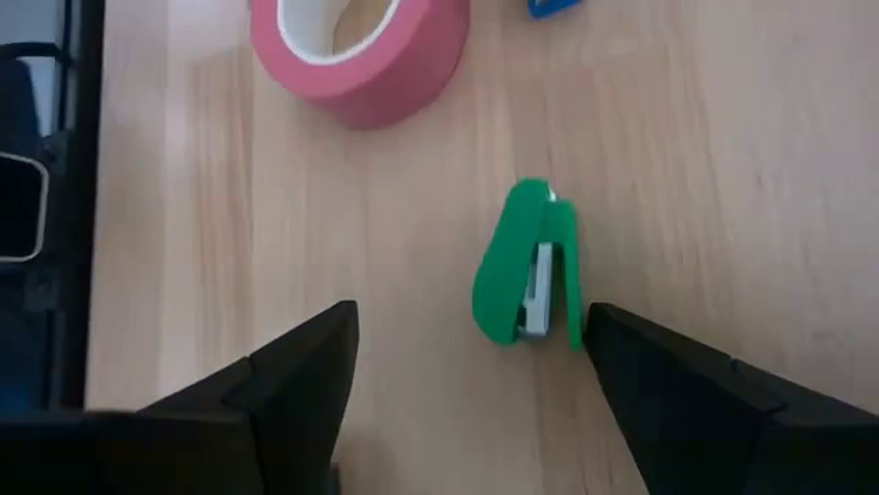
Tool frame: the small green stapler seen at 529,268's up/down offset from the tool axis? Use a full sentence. Seen from the wrist camera, the small green stapler seen at 529,268 sits off the gripper axis vertically, at 17 millimeters up.
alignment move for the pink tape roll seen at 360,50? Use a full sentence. Pointing the fingers straight at the pink tape roll seen at 360,50 calls for a shift of 29 millimeters to the left and 62 millimeters up.
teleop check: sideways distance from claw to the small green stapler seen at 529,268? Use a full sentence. With respect to the gripper tips, the lateral displacement of the small green stapler seen at 529,268 is 9 millimeters to the right.
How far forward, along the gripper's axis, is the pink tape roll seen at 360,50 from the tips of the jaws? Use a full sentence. Ignoring sideways offset, the pink tape roll seen at 360,50 is ahead of the fingertips along the gripper's axis by 19 millimeters.
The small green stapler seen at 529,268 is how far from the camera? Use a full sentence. The small green stapler seen at 529,268 appears at a camera distance of 96 millimeters.
